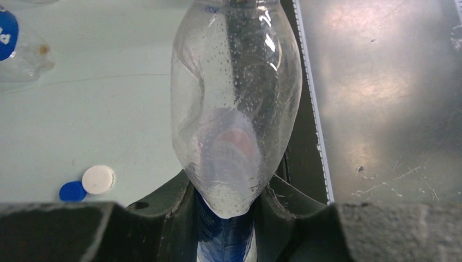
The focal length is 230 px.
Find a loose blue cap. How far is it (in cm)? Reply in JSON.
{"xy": [72, 191], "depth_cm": 31.4}
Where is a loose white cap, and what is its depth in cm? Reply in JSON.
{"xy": [98, 179], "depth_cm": 32.0}
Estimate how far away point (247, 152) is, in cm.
7.8
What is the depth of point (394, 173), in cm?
38.6
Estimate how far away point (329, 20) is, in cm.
42.3
